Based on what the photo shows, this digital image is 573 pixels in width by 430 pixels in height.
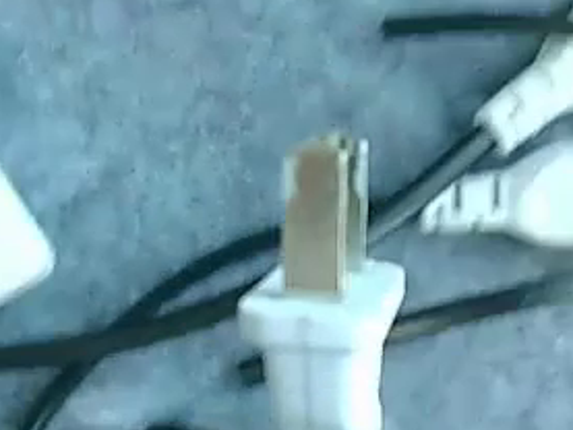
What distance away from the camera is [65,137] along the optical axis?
171 millimetres

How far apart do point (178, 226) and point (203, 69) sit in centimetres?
2.9

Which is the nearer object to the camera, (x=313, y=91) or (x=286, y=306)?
(x=286, y=306)

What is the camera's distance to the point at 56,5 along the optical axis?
173 millimetres

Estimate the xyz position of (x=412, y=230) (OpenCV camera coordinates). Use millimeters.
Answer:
(24, 3, 178)

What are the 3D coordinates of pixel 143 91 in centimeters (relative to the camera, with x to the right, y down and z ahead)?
(-2.5, -2.2, 17.4)

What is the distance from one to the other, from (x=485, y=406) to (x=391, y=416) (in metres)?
0.019

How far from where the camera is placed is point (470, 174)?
182 mm

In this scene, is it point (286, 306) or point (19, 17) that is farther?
point (19, 17)

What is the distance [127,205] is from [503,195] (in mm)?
70

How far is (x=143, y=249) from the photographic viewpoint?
171 millimetres

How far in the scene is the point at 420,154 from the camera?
18.1cm

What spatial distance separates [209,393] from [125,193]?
0.039 m

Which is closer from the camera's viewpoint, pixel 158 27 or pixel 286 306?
pixel 286 306

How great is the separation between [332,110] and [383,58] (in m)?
0.015

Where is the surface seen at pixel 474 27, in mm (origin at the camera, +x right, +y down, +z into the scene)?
(36, -36, 180)

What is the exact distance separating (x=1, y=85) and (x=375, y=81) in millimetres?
66

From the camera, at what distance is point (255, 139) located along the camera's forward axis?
176 mm

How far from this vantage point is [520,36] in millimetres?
186

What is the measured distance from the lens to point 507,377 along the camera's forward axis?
0.177 meters

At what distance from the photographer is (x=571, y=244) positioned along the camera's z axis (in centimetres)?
17.8
